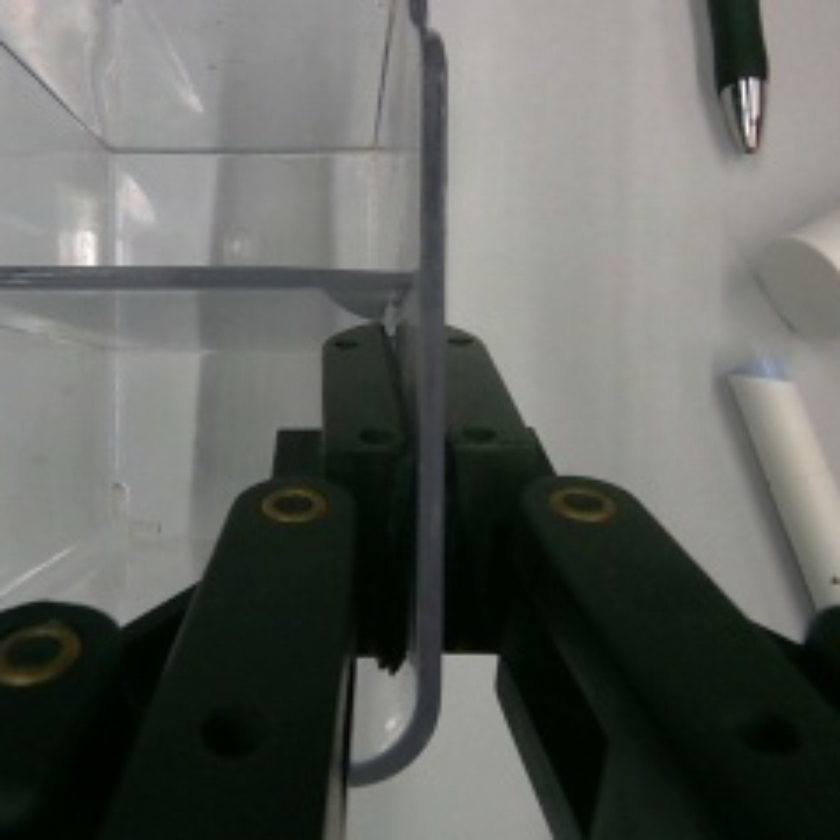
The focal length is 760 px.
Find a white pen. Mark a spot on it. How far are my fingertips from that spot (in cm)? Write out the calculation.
Where the fingertips would meet: at (410, 434), depth: about 11.2 cm
White pen: at (789, 449), depth: about 17.3 cm
Ahead = object depth - fingertip depth = 17.3 - 11.2 = 6.1 cm
Right of the fingertips: about 9.2 cm
Down from the fingertips: about 0.5 cm
Distance = sqrt(ahead^2 + right^2 + down^2) = sqrt(6.1^2 + 9.2^2 + 0.5^2) = 11.0 cm
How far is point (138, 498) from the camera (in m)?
0.192
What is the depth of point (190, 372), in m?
0.193
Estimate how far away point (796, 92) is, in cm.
19.0
